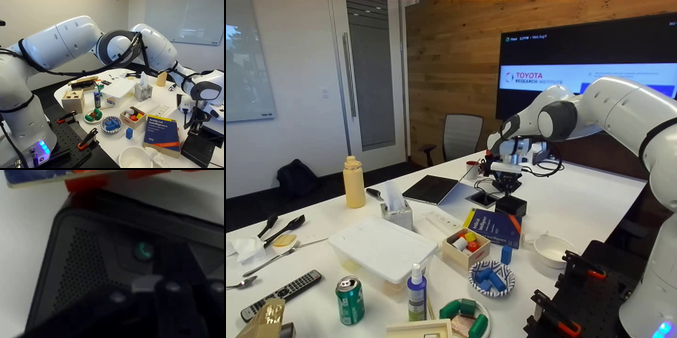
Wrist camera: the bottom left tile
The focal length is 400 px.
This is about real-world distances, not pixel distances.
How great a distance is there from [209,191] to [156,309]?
6.78 inches

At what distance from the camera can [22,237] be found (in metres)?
0.282

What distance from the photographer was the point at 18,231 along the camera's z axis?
0.920 ft

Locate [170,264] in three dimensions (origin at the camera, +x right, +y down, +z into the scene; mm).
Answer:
(22, 4, 148)

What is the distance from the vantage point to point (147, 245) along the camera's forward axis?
220 mm

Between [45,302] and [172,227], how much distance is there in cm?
8.6

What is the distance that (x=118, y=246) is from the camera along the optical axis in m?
0.220

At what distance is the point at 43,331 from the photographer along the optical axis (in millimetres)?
105

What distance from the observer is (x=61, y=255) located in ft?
0.727

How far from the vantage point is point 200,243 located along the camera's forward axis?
8.69 inches

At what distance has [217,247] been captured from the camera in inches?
8.72

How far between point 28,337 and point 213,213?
0.652 ft

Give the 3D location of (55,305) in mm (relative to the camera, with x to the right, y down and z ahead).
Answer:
(-33, 30, 231)

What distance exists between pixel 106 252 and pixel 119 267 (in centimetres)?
1.1

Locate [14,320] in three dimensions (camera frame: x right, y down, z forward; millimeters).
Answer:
(-74, 50, 303)

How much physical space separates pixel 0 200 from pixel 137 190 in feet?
0.314

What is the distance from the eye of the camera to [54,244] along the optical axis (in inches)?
8.69
